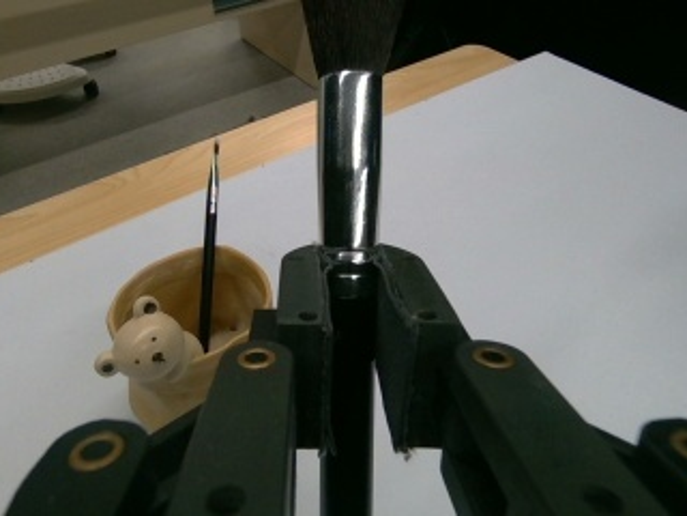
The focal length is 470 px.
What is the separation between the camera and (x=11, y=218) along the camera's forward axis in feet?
1.25

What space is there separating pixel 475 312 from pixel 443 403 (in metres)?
0.25

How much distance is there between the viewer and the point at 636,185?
413 mm

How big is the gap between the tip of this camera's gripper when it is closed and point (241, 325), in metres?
0.17

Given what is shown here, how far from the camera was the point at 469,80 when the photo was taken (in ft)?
1.88

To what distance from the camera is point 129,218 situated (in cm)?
39.0

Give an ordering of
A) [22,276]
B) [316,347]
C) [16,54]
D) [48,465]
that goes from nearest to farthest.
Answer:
[48,465] → [316,347] → [22,276] → [16,54]

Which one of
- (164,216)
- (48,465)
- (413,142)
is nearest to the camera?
(48,465)

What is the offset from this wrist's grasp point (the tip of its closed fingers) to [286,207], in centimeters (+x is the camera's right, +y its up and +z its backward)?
(-4.6, 4.8, -26.2)

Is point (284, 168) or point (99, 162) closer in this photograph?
point (284, 168)

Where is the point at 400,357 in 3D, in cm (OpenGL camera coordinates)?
(0.9, -1.6, -7.7)

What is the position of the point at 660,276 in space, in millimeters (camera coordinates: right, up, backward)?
(220, -13, -344)

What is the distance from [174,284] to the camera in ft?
0.78

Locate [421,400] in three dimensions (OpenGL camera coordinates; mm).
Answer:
(12, -23, -76)

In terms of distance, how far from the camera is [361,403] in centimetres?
8.9

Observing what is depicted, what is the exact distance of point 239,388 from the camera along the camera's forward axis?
0.06 metres

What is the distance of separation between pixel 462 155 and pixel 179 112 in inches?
56.09

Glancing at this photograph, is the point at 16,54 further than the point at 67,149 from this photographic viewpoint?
No

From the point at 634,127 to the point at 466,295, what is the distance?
0.29 metres

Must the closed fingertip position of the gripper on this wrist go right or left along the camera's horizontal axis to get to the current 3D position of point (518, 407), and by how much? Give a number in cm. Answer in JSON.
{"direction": "right", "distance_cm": 2.3}

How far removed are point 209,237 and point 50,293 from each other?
0.16 metres

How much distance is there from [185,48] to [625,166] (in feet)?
6.46

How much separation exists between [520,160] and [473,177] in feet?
0.17

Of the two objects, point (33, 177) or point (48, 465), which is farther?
point (33, 177)

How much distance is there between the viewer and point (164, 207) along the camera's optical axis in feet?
1.21

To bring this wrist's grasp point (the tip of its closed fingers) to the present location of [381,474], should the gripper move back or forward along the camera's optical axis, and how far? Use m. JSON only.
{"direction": "forward", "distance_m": 0.128}

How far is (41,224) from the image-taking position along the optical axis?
378mm
